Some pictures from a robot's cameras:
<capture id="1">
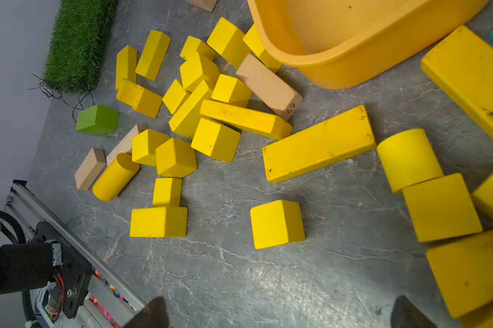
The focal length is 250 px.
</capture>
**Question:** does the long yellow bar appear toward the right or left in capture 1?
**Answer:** right

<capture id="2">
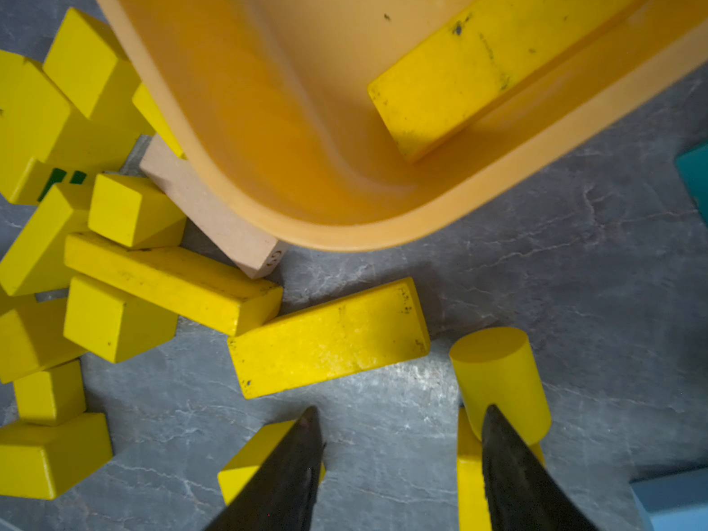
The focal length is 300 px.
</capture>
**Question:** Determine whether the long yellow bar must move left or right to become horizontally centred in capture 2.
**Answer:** right

